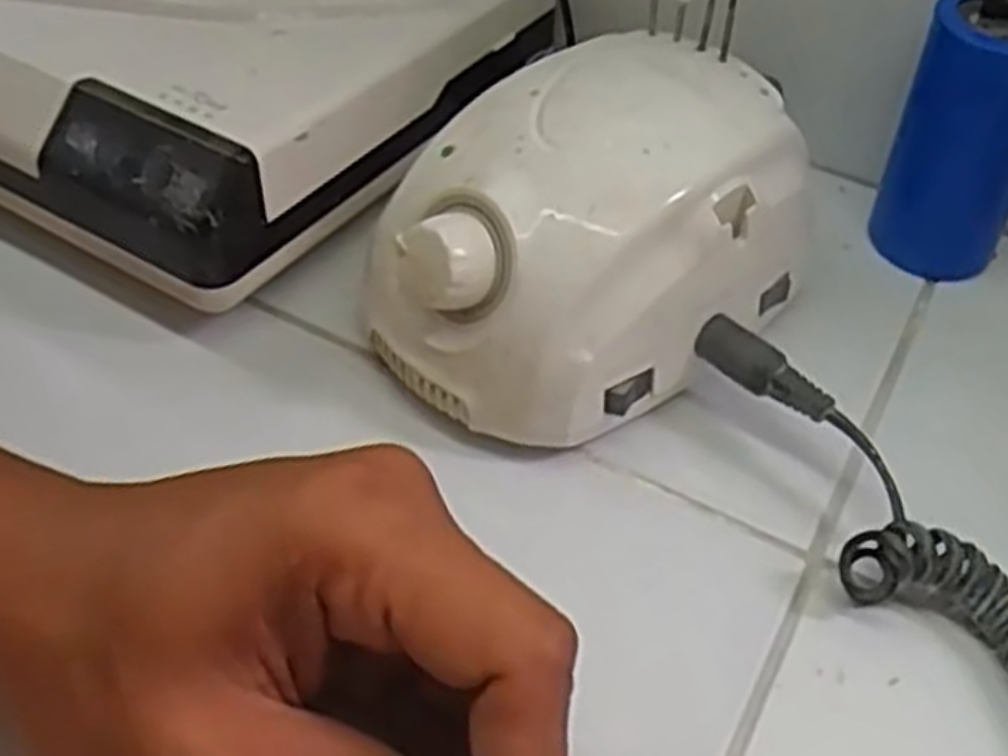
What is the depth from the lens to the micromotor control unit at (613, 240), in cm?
35.5
